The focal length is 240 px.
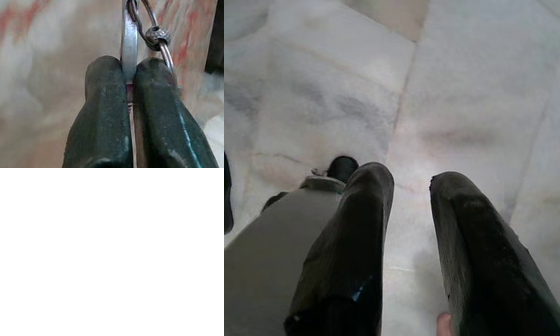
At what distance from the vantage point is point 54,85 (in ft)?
0.661

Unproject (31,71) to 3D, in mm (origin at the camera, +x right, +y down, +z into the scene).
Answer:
(-60, -10, 176)

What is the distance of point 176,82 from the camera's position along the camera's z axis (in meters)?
0.084

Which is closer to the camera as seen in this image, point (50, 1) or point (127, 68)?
point (127, 68)

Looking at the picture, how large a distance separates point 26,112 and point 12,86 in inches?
1.11

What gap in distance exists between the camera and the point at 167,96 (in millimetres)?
69

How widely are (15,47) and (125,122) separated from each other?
12.2 centimetres

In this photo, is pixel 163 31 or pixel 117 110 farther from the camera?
pixel 163 31

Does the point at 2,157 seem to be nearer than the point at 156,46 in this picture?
No

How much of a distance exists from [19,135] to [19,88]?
41mm

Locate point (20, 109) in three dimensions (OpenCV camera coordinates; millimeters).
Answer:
(-69, 20, 182)

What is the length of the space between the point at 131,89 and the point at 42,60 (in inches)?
4.23

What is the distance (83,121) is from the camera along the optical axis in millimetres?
65

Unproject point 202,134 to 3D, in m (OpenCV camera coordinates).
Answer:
(0.023, 0.013, 0.062)

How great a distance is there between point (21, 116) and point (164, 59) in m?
0.133

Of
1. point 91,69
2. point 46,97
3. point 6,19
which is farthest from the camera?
point 46,97

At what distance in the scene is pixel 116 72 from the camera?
87mm

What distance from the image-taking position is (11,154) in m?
0.192

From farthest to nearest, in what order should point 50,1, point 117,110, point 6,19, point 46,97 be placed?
point 46,97 > point 50,1 > point 6,19 > point 117,110

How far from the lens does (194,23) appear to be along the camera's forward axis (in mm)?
455

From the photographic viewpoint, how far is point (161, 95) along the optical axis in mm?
70

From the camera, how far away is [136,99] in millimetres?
83
